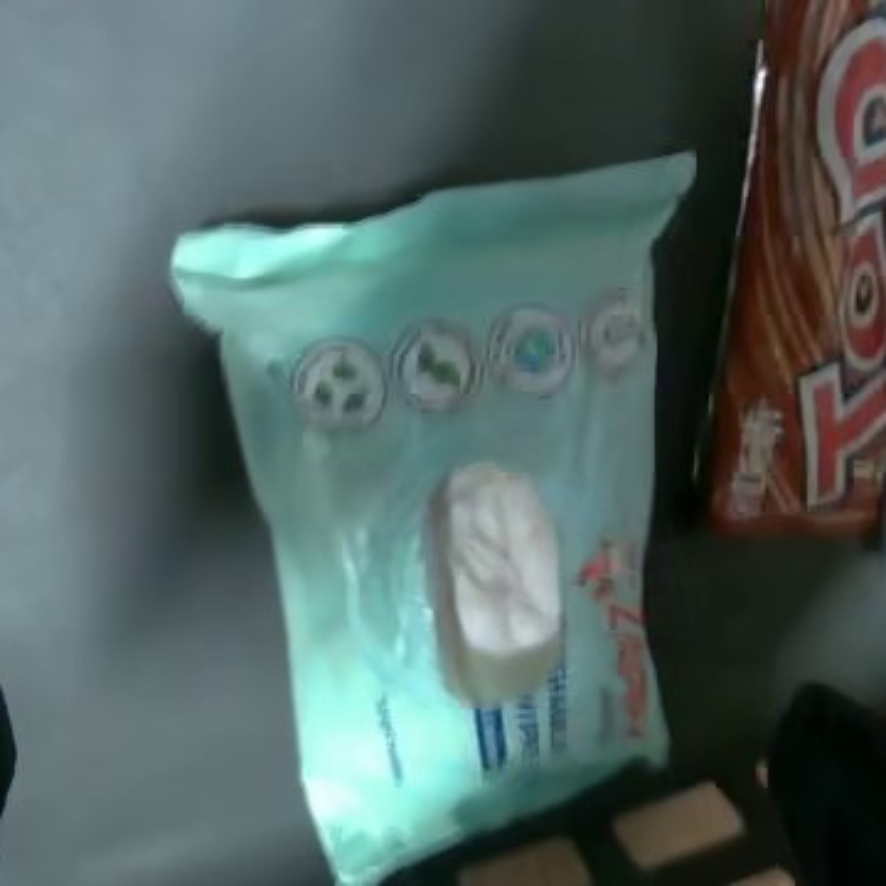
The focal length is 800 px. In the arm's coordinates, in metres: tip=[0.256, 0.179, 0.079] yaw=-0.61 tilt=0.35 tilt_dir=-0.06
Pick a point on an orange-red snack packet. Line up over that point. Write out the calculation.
Orange-red snack packet: pixel (865, 57)
Spot straight below the gripper: (311, 586)
Gap right in the picture ≈ 0.099 m
Gap up in the picture ≈ 0.086 m
Picture right, in the arm's axes = (cos(yaw), sin(yaw)) = (cos(-0.61), sin(-0.61)) = (0.820, -0.573)
Picture up, in the arm's axes = (-sin(yaw), cos(yaw)) = (0.573, 0.820)
Move = gap right × picture right + gap up × picture up = 0.099 × (0.820, -0.573) + 0.086 × (0.573, 0.820) = (0.130, 0.014) m
New position = tip + move = (0.256, 0.179) + (0.130, 0.014) = (0.386, 0.193) m
Length of the move = √(0.130² + 0.014²) = 0.131 m
Lined up already (within 0.02 m)? 0.131 ≥ 0.02, so no
